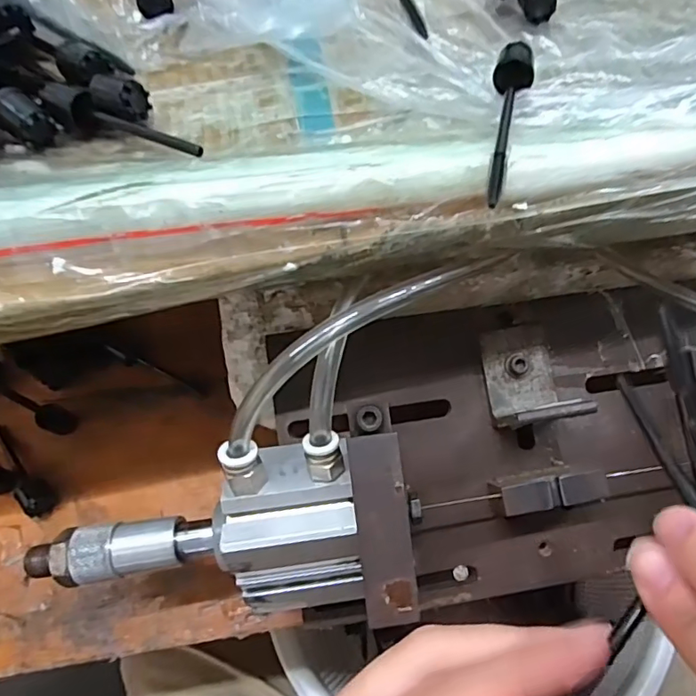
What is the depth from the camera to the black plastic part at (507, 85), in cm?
19.0
